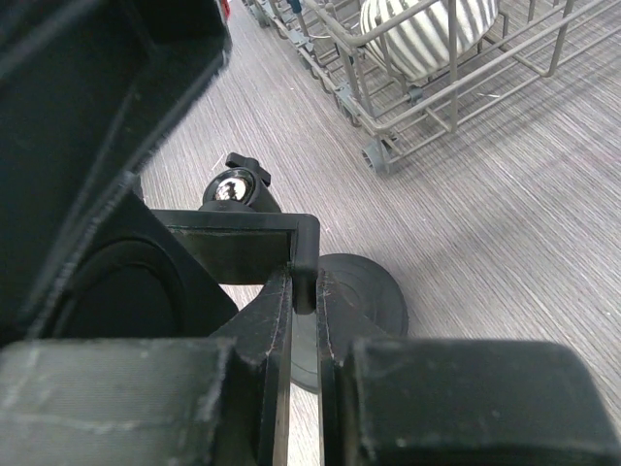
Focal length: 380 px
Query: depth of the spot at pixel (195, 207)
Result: approx. 414 millimetres
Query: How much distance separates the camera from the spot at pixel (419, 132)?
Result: approx. 365 millimetres
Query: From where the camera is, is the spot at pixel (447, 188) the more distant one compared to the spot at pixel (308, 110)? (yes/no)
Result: no
